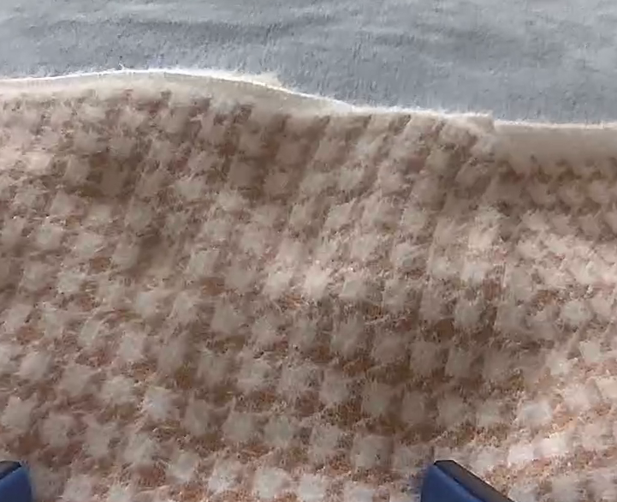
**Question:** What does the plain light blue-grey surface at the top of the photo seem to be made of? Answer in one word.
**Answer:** Fabric

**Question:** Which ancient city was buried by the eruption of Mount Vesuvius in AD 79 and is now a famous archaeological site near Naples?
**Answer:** Pompeii

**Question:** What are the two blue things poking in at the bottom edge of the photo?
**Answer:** The gripper's fingertips

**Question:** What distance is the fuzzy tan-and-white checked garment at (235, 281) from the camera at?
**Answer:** approx. 6.8 in

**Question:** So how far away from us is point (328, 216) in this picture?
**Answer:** approx. 7.4 in

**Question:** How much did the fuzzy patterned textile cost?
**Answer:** The photo can't show what it cost.

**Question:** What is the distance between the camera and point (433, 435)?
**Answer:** approx. 5.9 in

